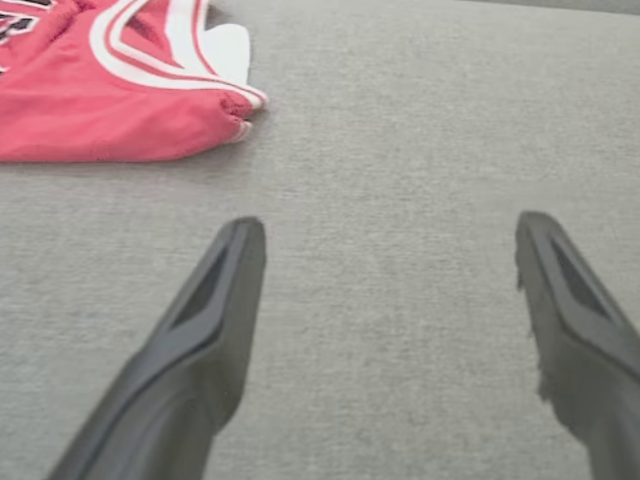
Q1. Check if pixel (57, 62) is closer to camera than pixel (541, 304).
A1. no

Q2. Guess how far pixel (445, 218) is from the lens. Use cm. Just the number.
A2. 26.3

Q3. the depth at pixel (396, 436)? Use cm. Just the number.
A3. 20.1

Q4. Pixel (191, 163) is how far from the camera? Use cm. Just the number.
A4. 28.5

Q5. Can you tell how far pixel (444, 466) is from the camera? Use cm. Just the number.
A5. 19.6

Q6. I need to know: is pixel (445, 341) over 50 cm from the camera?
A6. no

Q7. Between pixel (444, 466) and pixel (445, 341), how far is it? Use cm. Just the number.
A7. 4.2

